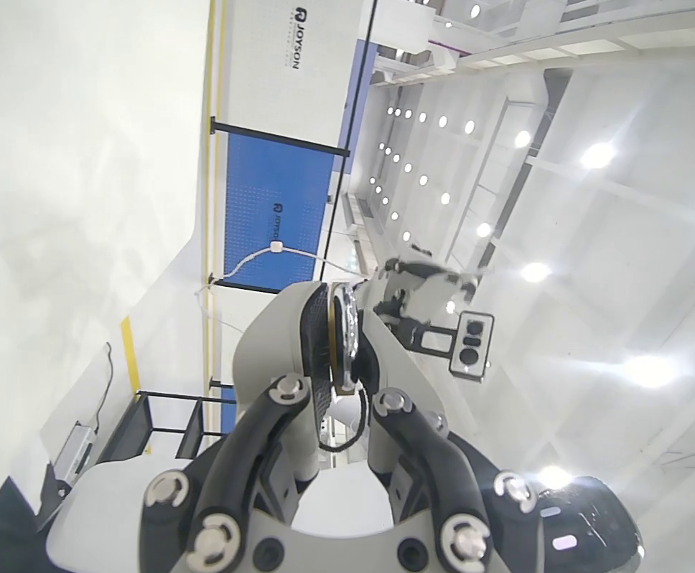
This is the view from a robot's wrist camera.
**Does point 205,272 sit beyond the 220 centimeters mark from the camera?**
Yes

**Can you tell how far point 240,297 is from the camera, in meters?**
Its depth is about 3.872 meters.

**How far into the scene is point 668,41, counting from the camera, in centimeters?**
Estimated at 322.8 centimeters.

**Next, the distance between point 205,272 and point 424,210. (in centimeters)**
roughly 506.0 centimeters

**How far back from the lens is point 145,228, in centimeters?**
48.3 centimeters from the camera.

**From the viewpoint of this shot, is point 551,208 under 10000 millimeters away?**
Yes

